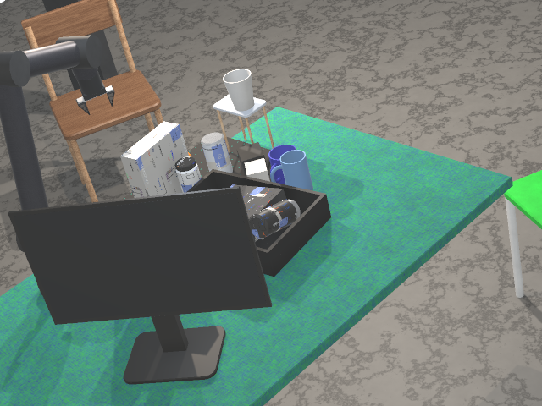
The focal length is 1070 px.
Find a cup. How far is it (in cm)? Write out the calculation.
Location: (240, 89)
Edge pixels: (235, 70), (247, 109)
Span in pixels = √((247 − 235)² + (109 − 70)²) = 41 px
True span ≈ 11.7 cm
Distance = focal length × true span / span in pixels = 1070 × 11.7 / 41 = 305.3 cm
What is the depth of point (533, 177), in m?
3.551
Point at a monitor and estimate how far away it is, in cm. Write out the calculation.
Location: (149, 271)
Edge pixels: (45, 302), (264, 278)
Span in pixels = √((264 − 45)² + (302 − 278)²) = 220 px
True span ≈ 50.8 cm
Distance = focal length × true span / span in pixels = 1070 × 50.8 / 220 = 247.1 cm
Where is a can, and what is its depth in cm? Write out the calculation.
Location: (216, 152)
Edge pixels: (210, 134), (220, 170)
Span in pixels = √((220 − 210)² + (170 − 134)²) = 37 px
True span ≈ 10.5 cm
Distance = focal length × true span / span in pixels = 1070 × 10.5 / 37 = 303.6 cm
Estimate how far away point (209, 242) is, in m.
2.242
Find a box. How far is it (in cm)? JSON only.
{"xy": [156, 161], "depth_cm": 287.6}
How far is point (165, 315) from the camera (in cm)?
239.1
